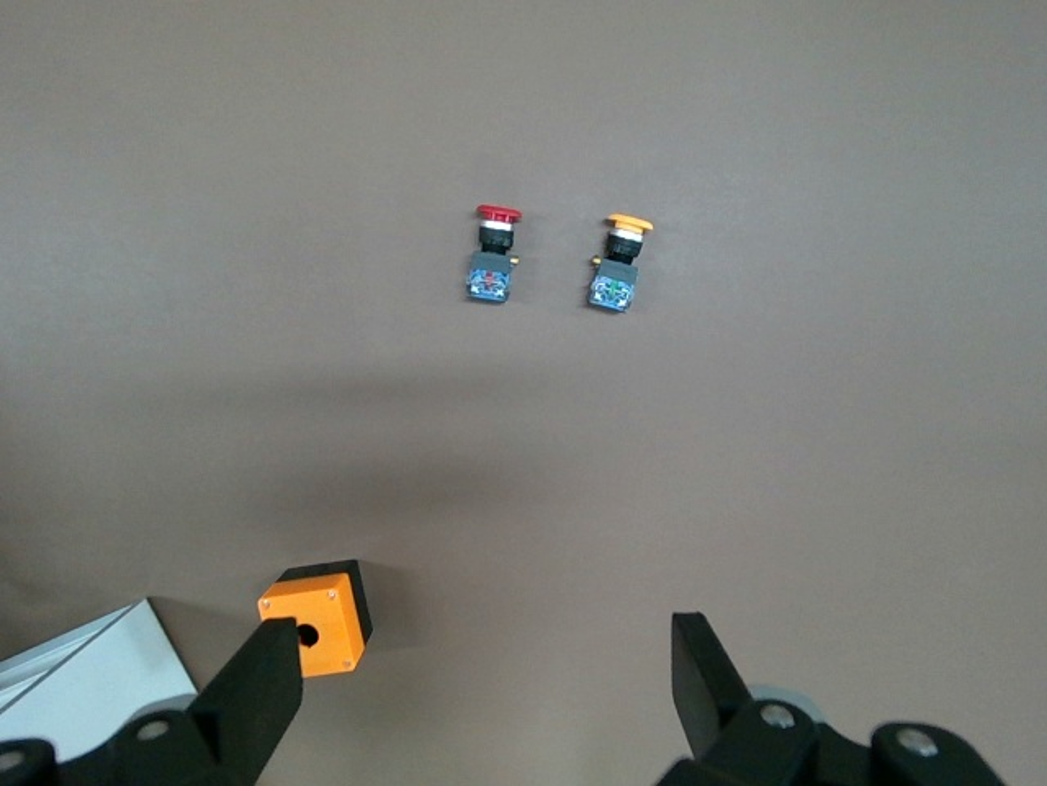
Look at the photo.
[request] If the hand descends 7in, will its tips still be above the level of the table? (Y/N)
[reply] Y
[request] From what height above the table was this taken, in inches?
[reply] 22.2in
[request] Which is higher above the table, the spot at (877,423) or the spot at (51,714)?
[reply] The spot at (51,714)
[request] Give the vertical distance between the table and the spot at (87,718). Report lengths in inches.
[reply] 5.0in
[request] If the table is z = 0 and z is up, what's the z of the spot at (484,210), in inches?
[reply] 1.1in
